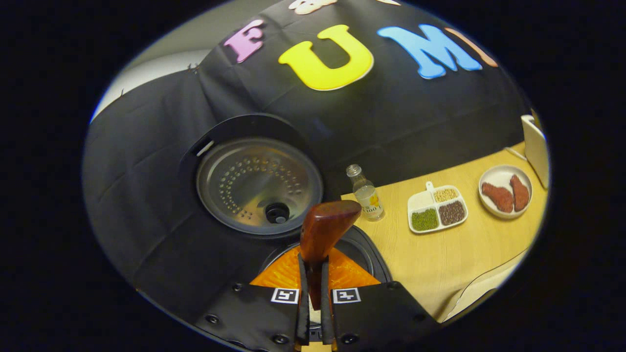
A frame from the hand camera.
Question: Quick one: depth of the surface at (345, 149), in meters?
Answer: Approximately 0.602 m

Question: Can you tell how far the surface at (383, 245) is from the camera, in meters?
Answer: Approximately 0.334 m

Question: Give me the depth of the surface at (442, 224). [meters]
Answer: Approximately 0.267 m

Question: what is distance between the surface at (210, 84) and the surface at (308, 251)
[meters]
Answer: Approximately 1.140 m

